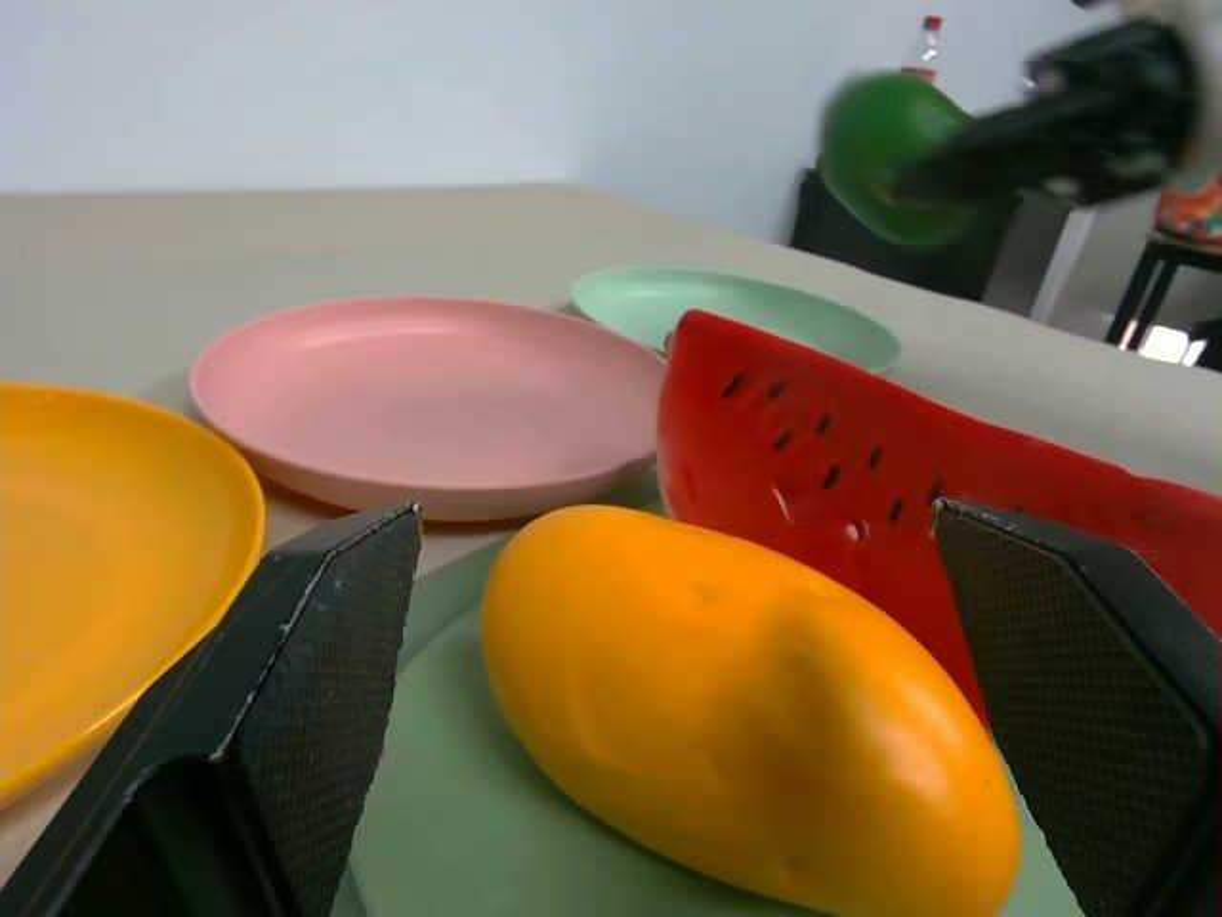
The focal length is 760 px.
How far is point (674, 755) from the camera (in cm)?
12.4
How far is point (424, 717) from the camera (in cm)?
17.1
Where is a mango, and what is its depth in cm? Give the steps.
Location: (711, 696)
Edge pixels: (691, 868), (819, 574)
Size in the image = √((819 − 691)² + (868 − 574)²) = 321 px
True size ≈ 5.7 cm
Distance = focal length × true size ÷ size in the image = 760 × 5.7 ÷ 321 = 13.5 cm
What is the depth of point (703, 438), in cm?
21.3
